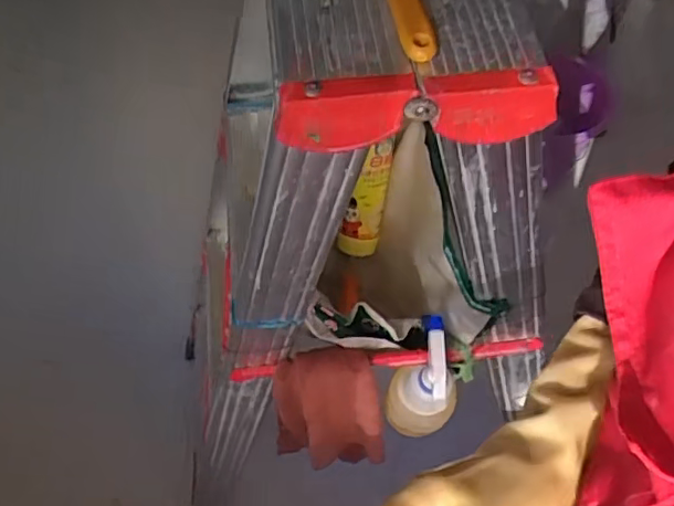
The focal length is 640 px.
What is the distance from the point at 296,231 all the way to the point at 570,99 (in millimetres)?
1610

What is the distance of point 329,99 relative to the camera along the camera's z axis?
1.213ft

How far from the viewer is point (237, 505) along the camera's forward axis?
1.32 metres

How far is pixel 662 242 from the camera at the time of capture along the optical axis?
252 mm

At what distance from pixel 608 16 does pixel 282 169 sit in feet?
5.97

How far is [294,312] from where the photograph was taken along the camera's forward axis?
59.7 cm

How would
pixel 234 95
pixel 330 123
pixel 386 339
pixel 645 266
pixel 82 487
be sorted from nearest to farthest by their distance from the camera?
pixel 645 266
pixel 330 123
pixel 386 339
pixel 234 95
pixel 82 487

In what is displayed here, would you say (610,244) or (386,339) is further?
(386,339)

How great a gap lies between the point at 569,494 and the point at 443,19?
29.7 cm

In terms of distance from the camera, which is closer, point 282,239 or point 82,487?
point 282,239

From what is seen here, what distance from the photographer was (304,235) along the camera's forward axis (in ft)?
1.66

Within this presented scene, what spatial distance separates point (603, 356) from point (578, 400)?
3.1cm

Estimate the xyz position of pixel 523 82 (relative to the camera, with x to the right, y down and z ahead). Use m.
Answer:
(0.110, -0.101, 0.375)

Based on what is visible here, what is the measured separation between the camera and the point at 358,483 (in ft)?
4.50

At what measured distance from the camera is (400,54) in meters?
0.39

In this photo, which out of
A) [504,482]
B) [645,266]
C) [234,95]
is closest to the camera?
[645,266]

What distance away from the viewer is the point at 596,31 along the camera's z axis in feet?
6.35

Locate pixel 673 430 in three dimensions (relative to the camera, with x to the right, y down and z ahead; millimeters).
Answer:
(113, 60, 213)

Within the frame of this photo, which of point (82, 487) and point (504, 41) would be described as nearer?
point (504, 41)

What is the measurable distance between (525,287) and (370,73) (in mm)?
315

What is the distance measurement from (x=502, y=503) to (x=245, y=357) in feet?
1.26

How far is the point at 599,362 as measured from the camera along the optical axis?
1.217 feet

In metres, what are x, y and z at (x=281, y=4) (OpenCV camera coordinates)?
(-0.037, -0.164, 0.421)
